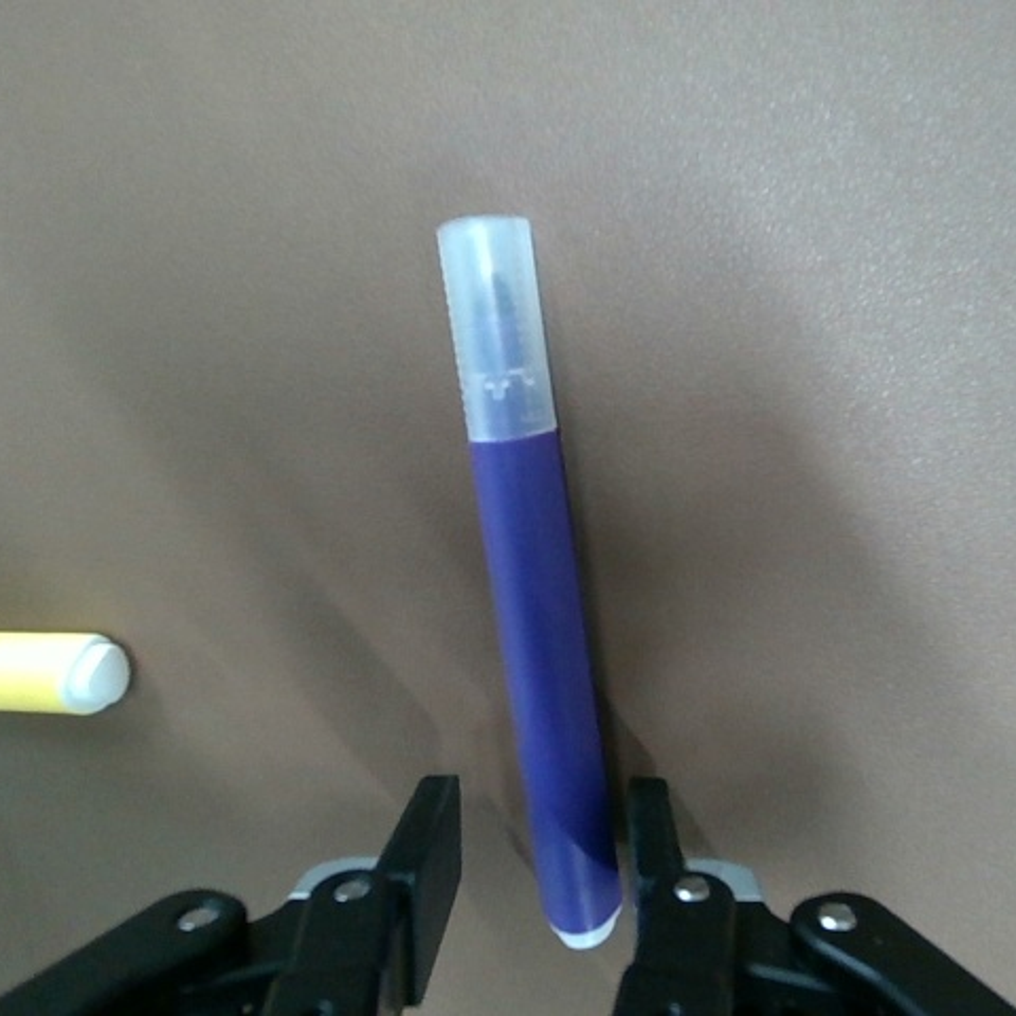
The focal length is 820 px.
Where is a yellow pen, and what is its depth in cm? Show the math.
Position in the image: (13, 672)
Opposite edges: (18, 712), (20, 632)
Span in pixels = √((20 - 18)² + (712 - 632)²) = 80 px
Actual span ≈ 1.5 cm
Distance from the camera = focal length × actual span / span in pixels = 820 × 1.5 / 80 = 15.4 cm
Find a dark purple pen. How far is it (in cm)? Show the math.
Position in the image: (540, 638)
Opposite edges: (481, 216), (588, 946)
Span in pixels = √((588 - 481)² + (946 - 216)²) = 738 px
Actual span ≈ 13.1 cm
Distance from the camera = focal length × actual span / span in pixels = 820 × 13.1 / 738 = 14.6 cm
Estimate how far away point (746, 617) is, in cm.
14.5
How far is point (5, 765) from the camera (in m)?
0.17
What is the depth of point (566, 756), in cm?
14.5
